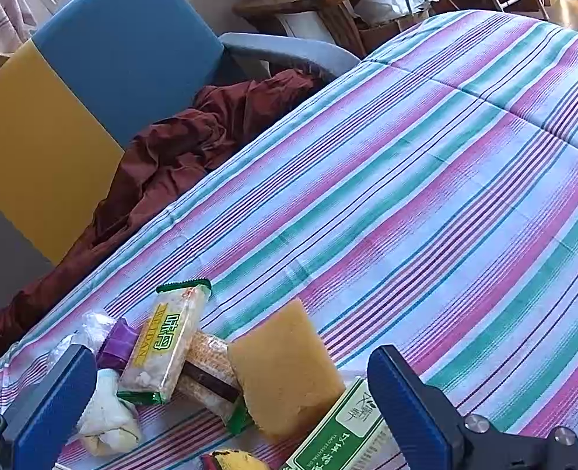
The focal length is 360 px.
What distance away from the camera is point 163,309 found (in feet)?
0.89

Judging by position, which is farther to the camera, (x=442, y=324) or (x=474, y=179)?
(x=474, y=179)

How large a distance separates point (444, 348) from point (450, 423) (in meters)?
0.14

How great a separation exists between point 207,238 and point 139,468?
0.23 meters

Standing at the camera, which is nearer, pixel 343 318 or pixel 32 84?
pixel 343 318

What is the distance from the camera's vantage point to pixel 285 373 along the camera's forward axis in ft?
0.62

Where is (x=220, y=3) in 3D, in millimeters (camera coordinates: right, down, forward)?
(-205, -800, 1036)

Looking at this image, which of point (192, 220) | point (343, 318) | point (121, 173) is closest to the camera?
point (343, 318)

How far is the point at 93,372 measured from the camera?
0.329 feet

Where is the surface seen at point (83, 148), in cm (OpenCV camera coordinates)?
(-50.9, -22.4, 77.5)

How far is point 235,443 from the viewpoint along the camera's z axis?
211mm

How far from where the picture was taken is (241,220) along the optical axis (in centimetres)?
35.3

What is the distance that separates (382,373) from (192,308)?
0.19 metres

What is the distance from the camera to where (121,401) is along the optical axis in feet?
0.77

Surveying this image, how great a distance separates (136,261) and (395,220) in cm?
28.5

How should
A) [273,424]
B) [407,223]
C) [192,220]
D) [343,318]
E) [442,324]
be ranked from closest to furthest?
[273,424] → [442,324] → [343,318] → [407,223] → [192,220]

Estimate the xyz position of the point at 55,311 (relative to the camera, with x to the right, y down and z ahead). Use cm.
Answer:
(-31.2, 10.4, 40.2)

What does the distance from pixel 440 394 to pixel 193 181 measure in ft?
1.64

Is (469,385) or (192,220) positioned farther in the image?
(192,220)

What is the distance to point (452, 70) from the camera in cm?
35.6

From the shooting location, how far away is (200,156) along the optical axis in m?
0.57

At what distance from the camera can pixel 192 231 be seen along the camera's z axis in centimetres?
37.6

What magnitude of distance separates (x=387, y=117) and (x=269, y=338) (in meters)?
0.26
